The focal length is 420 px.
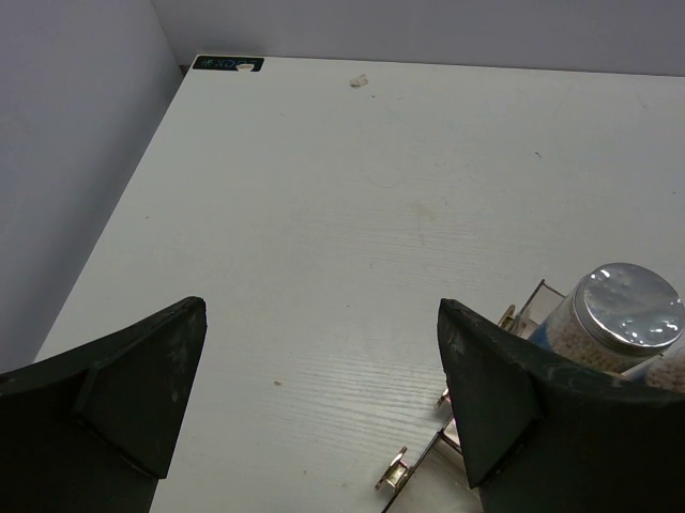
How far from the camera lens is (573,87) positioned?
57.2cm

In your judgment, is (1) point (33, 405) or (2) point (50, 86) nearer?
(1) point (33, 405)

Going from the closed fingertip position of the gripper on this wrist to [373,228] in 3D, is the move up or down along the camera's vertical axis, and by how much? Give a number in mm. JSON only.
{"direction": "up", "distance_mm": 53}

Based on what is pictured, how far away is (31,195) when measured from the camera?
44.7 cm

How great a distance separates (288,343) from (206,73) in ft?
1.524

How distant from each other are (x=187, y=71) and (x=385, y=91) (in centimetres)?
34.5

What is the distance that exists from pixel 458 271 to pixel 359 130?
0.238 metres

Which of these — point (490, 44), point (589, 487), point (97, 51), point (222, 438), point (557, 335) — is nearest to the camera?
point (589, 487)

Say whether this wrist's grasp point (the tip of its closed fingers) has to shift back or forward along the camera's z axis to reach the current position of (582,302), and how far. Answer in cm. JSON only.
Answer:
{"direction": "forward", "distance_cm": 10.1}

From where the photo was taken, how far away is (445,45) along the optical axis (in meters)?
0.591

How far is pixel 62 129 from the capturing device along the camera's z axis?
1.566 feet

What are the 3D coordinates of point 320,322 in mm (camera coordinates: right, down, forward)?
(-14, 61, 418)

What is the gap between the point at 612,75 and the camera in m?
0.579

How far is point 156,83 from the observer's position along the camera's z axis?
0.641 m

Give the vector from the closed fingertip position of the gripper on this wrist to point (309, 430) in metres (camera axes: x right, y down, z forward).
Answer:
(-0.016, 0.132, 0.217)

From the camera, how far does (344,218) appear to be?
48.2 centimetres

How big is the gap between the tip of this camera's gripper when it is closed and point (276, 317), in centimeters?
28.2

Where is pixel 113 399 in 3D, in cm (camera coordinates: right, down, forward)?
(-4.9, 3.1, 9.2)

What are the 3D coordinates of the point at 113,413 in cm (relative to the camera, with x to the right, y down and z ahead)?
(-4.9, 3.4, 9.2)

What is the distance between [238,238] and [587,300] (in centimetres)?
35.0

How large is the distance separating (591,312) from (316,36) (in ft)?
1.787

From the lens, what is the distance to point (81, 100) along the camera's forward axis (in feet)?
1.644

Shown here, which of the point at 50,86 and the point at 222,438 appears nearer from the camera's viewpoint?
the point at 222,438

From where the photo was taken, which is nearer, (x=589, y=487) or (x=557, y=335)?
(x=589, y=487)

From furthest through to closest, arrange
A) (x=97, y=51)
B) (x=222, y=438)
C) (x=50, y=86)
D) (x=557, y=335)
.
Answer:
1. (x=97, y=51)
2. (x=50, y=86)
3. (x=222, y=438)
4. (x=557, y=335)

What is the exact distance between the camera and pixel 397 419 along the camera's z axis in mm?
366

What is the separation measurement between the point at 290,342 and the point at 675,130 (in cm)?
53.9
